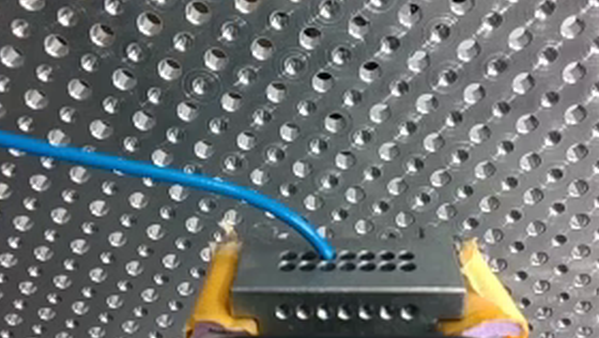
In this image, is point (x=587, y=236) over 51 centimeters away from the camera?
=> no
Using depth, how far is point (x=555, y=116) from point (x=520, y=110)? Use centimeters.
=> 1.5 centimeters
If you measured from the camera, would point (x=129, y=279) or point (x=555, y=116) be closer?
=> point (x=555, y=116)
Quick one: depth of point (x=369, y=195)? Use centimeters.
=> 30.0 centimeters
